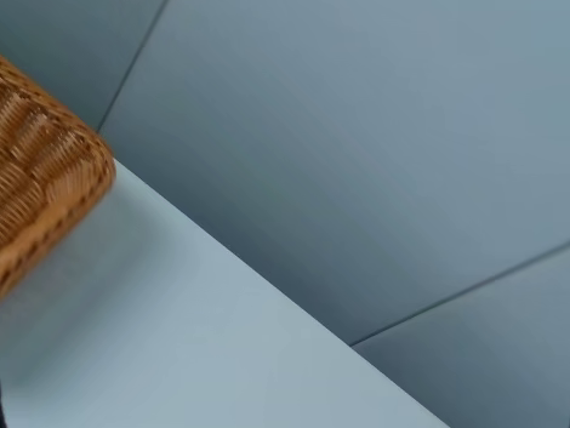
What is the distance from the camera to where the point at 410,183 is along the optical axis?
0.649 metres

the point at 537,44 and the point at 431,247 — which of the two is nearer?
the point at 537,44

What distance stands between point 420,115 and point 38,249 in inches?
12.32

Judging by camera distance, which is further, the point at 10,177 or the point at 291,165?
the point at 291,165

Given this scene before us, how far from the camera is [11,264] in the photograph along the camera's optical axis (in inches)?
19.72

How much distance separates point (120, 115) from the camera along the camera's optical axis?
850mm

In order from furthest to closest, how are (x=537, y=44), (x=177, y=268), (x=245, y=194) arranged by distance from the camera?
(x=245, y=194) > (x=177, y=268) > (x=537, y=44)

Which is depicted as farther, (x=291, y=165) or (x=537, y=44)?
(x=291, y=165)

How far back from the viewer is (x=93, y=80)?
0.841 meters

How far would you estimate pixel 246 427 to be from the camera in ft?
1.998

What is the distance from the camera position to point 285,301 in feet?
2.203

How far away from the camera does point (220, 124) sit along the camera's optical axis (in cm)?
75.0

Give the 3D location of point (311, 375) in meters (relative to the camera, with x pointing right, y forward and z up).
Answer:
(0.023, 0.653, -0.141)

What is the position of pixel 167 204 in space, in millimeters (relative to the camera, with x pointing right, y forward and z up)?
(-104, 650, 9)

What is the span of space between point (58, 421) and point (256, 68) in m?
0.345

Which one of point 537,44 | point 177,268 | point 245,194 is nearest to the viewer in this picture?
point 537,44

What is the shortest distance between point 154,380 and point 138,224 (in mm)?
130

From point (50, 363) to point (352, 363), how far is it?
0.268 metres

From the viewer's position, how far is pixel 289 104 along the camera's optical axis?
68.1 cm

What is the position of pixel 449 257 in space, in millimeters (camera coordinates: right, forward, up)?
(147, 672, -39)

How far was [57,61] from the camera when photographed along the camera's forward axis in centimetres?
84.7

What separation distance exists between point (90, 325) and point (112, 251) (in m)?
0.064

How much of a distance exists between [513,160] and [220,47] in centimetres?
29.0
